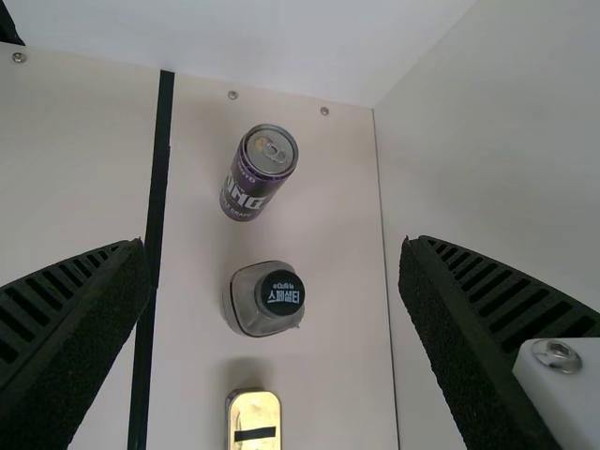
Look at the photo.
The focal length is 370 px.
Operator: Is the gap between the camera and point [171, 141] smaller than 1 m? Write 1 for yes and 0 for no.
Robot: 1
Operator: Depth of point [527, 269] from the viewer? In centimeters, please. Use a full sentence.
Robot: Seen from the camera, point [527, 269] lies at a depth of 32.1 cm.
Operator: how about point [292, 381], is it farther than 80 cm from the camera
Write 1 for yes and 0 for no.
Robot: 0
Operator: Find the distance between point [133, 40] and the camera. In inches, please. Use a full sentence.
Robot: The estimated depth of point [133, 40] from the camera is 17.5 in.
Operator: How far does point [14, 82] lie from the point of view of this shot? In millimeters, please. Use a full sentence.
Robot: In camera coordinates, point [14, 82] has a depth of 429 mm.
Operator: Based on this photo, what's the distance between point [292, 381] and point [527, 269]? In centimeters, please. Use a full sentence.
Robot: Going straight from point [292, 381] to point [527, 269] covers 28.5 cm.
